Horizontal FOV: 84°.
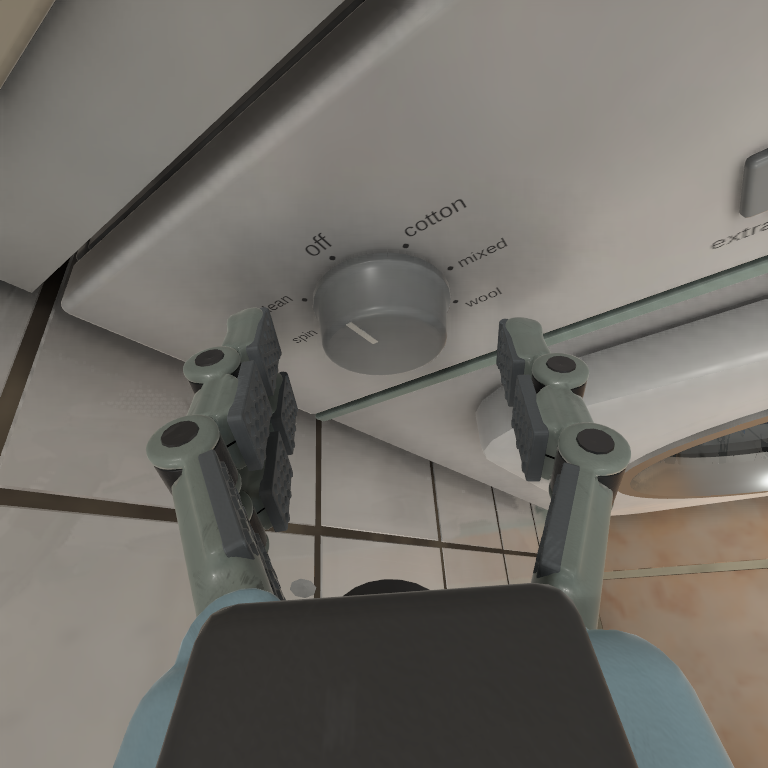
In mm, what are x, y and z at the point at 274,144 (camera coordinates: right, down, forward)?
(-27, -59, 105)

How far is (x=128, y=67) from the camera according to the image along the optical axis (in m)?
0.091

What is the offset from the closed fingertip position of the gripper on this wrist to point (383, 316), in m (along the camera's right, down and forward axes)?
(-0.002, -0.014, -0.011)

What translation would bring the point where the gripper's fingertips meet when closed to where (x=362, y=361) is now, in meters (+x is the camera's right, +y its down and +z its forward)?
(-0.010, -0.001, 0.014)

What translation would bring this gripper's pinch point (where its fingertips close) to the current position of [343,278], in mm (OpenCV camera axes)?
(-16, -28, -5)

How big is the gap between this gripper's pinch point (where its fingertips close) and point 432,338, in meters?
0.017

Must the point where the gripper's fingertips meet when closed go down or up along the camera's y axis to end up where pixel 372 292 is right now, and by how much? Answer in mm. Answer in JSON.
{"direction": "up", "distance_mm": 22}

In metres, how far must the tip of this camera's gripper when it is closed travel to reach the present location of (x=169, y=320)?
0.090

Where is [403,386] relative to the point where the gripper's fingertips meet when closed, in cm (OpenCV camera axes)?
(0.8, 0.9, 8.6)

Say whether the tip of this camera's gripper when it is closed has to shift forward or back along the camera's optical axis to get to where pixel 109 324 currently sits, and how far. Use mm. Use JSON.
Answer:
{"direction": "forward", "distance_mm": 20}

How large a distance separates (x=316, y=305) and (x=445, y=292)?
0.154 ft

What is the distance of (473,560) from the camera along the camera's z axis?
16.99 inches

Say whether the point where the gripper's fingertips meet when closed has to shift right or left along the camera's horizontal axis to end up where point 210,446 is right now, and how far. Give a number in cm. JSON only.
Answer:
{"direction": "left", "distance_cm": 3.9}

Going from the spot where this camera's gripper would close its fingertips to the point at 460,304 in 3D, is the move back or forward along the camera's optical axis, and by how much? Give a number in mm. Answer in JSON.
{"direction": "forward", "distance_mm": 22}

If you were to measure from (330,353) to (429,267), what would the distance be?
1.80 inches

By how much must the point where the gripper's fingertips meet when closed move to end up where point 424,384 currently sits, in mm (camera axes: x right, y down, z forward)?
(20, 8, 83)

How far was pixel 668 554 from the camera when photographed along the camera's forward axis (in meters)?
0.700

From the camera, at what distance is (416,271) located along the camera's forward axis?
5.54 inches

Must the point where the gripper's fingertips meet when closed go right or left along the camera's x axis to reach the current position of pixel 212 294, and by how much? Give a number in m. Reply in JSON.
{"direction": "left", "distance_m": 0.064}

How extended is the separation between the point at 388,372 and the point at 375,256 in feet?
0.158
